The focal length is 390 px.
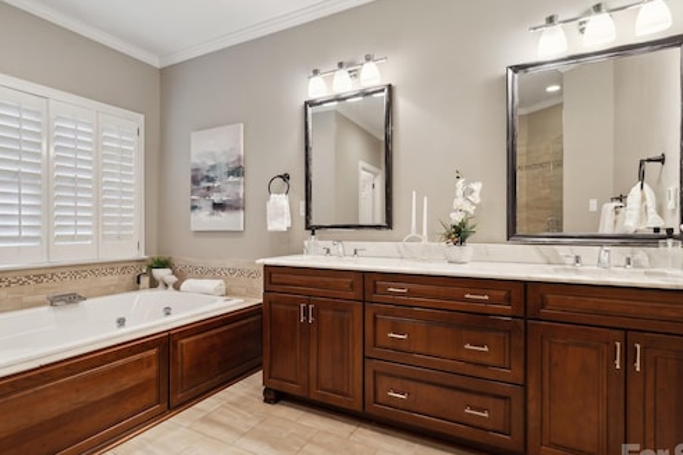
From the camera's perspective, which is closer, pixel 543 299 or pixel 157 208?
pixel 543 299

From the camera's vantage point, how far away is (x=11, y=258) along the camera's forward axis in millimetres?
2626

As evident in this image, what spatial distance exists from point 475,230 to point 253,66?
7.46ft

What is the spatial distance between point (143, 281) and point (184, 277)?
36 cm

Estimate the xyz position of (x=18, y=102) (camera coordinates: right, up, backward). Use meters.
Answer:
(-2.35, 0.91, -2.67)

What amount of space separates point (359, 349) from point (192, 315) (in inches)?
45.4

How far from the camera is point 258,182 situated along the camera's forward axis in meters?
3.27

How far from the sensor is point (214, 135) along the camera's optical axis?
344 cm

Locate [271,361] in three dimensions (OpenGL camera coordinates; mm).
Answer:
(-452, -856, -2441)

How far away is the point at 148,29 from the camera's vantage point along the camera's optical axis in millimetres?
3203

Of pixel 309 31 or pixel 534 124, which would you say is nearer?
pixel 534 124

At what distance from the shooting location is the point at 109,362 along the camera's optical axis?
1942 mm

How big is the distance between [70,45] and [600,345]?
4066 mm

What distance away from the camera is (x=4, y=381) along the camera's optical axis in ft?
5.04

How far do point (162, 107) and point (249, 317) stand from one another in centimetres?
236

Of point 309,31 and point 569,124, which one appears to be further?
point 309,31

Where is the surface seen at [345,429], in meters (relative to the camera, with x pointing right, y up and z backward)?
(0.02, -1.13, -2.16)

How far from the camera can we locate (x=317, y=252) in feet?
9.53

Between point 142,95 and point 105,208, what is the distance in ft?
3.84

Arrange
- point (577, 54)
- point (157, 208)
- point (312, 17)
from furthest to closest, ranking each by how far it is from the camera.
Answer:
point (157, 208), point (312, 17), point (577, 54)

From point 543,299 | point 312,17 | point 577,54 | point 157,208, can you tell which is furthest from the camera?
point 157,208

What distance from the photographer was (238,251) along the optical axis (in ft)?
11.1

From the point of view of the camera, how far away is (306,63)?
303cm
